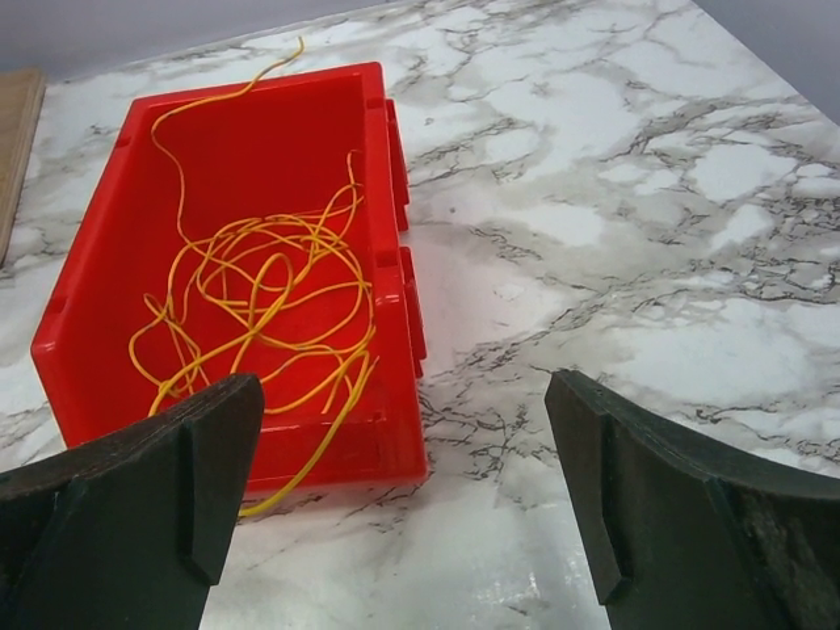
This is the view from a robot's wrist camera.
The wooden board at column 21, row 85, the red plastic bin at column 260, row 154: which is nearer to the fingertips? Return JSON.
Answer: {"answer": "red plastic bin"}
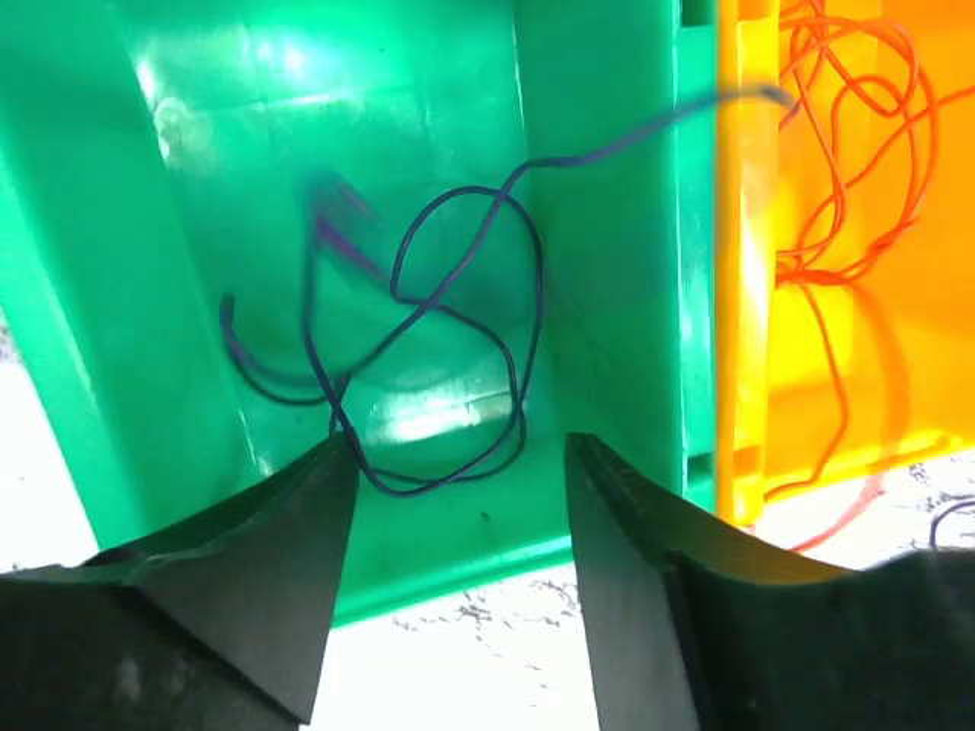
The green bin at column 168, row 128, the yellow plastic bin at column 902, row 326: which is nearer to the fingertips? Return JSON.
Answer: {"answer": "green bin"}
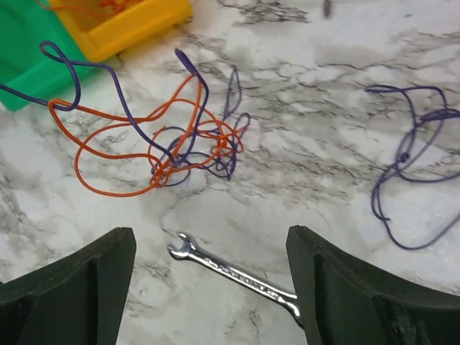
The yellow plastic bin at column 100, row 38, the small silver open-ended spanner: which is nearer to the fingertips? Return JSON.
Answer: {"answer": "small silver open-ended spanner"}
